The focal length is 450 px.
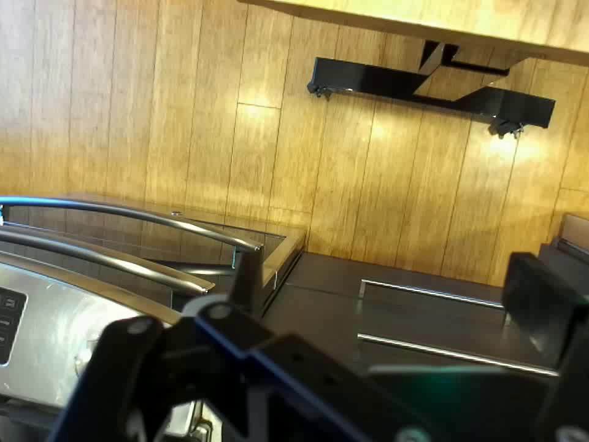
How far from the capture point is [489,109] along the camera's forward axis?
125.8 cm

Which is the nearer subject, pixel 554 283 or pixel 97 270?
pixel 554 283

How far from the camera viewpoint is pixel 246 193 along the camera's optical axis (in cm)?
145.4

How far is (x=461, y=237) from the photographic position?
4.519 ft

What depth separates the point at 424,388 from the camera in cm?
9.2

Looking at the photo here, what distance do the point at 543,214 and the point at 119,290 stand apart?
123.4 centimetres

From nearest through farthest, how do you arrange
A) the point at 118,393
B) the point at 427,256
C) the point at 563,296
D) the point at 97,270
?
the point at 118,393, the point at 563,296, the point at 97,270, the point at 427,256

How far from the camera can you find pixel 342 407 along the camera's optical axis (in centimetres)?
7.7

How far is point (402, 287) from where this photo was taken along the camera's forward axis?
3.600ft

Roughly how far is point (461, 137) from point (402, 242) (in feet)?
1.180

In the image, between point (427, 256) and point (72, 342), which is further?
point (427, 256)

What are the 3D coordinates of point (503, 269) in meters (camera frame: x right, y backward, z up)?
(0.639, -1.373, -0.149)

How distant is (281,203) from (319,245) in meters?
0.183

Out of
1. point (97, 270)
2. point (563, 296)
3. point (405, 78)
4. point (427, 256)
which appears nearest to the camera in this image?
point (563, 296)

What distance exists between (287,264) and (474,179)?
636mm

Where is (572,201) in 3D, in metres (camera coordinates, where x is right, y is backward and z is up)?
(0.815, -1.314, 0.058)

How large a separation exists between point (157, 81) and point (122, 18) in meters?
0.221

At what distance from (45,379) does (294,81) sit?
1088 millimetres

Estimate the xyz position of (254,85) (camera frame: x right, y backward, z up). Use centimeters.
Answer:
(-12.4, -139.6, 41.9)

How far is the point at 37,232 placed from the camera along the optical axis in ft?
2.369

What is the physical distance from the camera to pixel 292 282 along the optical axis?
109.2cm

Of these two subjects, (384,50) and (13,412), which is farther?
(384,50)

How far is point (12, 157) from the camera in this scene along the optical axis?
1.564 metres
